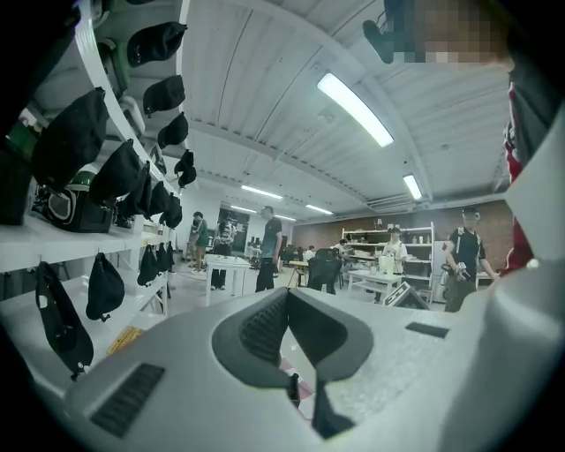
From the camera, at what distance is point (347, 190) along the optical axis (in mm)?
3411

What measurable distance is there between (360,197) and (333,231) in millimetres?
1571

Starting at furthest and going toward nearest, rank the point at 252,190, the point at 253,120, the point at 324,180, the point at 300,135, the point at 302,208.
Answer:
the point at 302,208 → the point at 252,190 → the point at 324,180 → the point at 300,135 → the point at 253,120

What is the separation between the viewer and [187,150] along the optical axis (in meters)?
0.935

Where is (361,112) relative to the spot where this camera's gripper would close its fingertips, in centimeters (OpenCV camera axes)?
(78.9, -119.6, 91.2)

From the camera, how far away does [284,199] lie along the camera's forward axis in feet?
15.081

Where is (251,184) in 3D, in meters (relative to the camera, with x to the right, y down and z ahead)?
(-1.056, -1.225, 4.112)

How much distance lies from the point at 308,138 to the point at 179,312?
10.570ft

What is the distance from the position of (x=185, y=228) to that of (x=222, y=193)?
1.684 meters

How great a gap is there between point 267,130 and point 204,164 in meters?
2.204

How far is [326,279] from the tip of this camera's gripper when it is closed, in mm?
1845

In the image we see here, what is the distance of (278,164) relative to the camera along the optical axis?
2864 millimetres

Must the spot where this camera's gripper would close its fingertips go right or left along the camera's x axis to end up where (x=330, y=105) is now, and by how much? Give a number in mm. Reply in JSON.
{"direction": "right", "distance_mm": 515}

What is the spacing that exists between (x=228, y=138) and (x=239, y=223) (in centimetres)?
314.3

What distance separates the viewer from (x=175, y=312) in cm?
125.0

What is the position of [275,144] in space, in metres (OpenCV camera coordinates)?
(-0.152, -1.452, 2.241)

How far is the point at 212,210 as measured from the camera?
4141 mm

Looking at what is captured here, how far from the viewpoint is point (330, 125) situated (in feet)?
5.407

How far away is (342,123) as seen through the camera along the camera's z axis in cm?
155.0

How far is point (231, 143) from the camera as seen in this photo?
2064mm

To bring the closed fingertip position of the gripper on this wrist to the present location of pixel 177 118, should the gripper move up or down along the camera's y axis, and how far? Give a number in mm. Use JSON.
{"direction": "up", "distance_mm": 669}

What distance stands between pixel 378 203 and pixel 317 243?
8.189ft

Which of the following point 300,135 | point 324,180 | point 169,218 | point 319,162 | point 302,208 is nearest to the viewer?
point 169,218

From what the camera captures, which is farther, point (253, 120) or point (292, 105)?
point (253, 120)

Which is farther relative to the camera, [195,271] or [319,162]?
[195,271]

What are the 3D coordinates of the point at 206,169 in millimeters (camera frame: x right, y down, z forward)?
(-2222, -1544, 3333)

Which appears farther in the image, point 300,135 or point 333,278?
point 300,135
